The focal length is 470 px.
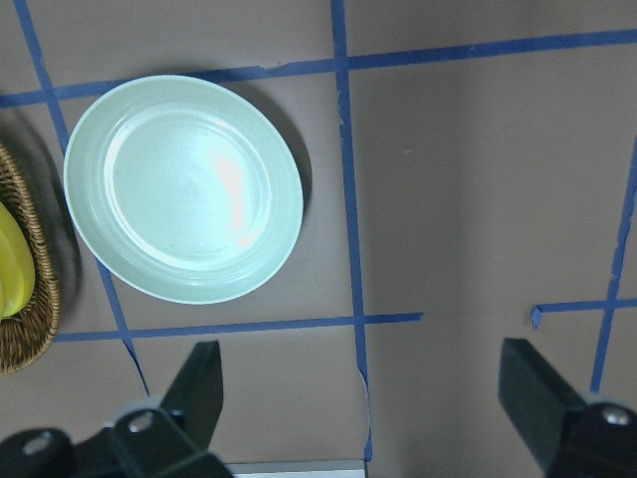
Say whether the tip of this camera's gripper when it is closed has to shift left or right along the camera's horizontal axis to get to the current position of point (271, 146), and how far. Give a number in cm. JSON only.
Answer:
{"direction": "left", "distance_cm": 5.5}

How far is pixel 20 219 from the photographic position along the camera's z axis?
40.4cm

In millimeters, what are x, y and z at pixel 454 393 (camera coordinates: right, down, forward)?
(134, 163, 486)

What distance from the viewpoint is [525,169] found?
387 millimetres

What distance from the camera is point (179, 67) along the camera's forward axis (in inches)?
14.31

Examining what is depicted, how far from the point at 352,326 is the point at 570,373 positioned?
229 millimetres

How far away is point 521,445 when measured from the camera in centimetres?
51.3

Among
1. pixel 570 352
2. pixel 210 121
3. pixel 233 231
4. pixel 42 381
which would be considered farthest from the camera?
pixel 42 381

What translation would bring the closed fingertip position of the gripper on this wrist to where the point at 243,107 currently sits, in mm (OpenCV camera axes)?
(-75, -138, 195)

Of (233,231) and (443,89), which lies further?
(233,231)

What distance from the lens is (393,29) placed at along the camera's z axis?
34.8 centimetres

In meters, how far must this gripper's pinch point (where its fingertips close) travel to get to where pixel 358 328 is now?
0.302

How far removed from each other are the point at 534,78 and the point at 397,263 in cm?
18.8

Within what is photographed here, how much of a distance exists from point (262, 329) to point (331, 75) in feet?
0.813

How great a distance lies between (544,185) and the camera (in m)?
0.392

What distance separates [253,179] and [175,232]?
0.288 feet

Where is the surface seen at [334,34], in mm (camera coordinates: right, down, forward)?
(6, -153, 350)

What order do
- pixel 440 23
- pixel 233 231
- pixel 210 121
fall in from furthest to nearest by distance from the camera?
pixel 233 231
pixel 210 121
pixel 440 23

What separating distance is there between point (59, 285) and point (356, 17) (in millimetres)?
336

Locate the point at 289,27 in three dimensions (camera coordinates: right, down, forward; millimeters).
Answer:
(-28, -158, 349)

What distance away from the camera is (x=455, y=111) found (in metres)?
0.370

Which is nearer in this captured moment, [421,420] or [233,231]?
[233,231]

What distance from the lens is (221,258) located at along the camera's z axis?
42.0 cm

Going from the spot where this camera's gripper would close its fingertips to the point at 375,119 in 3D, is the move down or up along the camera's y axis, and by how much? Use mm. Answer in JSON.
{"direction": "up", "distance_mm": 134}

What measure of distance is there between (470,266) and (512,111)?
140mm

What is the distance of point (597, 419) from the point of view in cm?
9.9

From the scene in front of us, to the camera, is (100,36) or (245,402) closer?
(100,36)
